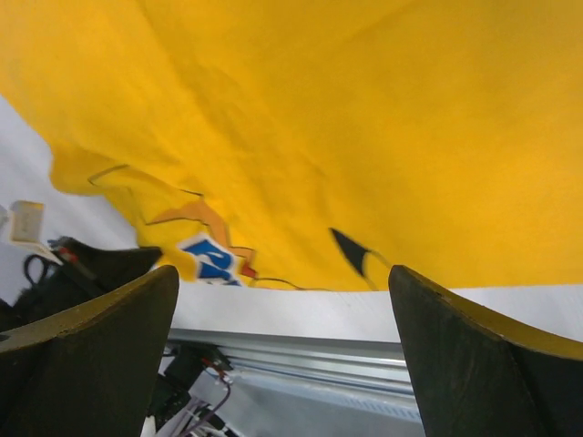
Of the two, point 538,337 and the cloth seen at 364,127, the one nearest the camera is point 538,337.
The distance from the camera to point 123,92 is 29.9 centimetres.
Point 311,145 appears at a camera distance of 24.5 centimetres.
Along the camera's viewing axis, point 131,66 is 27.6 centimetres out.
Seen from the camera, point 462,188 lies further off than point 429,370 by about 10.5 centimetres.
Between point 409,406 and the cloth seen at 364,127, the distance is 36.2 centimetres.
The camera sees point 409,406 at a depth of 42.6 centimetres.
